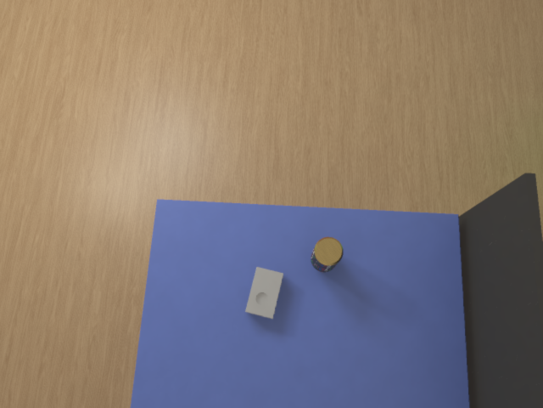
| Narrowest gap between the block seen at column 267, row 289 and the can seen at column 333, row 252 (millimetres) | 76 |
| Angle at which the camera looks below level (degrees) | 74 |
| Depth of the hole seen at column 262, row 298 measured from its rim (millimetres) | 6 |
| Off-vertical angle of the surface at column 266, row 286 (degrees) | 90 |
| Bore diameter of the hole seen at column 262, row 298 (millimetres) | 30 |
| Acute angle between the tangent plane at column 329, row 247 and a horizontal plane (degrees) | 0 |
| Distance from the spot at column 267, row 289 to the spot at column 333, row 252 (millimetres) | 186 |
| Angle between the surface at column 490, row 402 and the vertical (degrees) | 0 |
